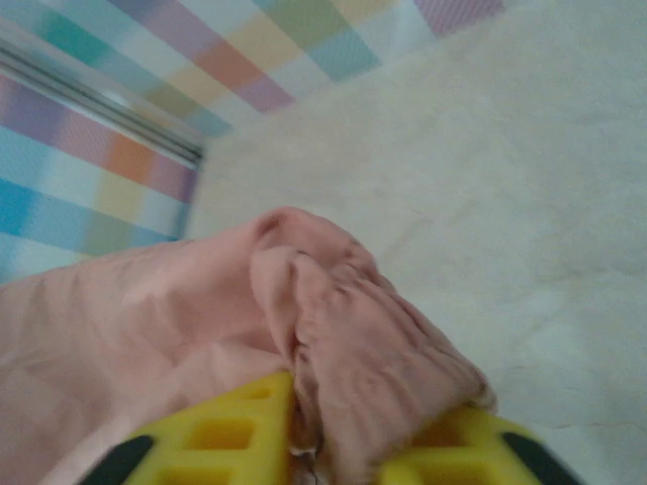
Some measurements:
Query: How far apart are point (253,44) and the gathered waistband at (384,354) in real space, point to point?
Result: 0.621 m.
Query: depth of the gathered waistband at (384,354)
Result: 0.072 m.
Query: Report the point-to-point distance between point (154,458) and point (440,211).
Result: 0.435 m.
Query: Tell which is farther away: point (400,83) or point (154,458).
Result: Point (400,83).
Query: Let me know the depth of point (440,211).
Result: 0.455 m.
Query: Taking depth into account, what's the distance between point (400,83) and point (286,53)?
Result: 0.182 m.
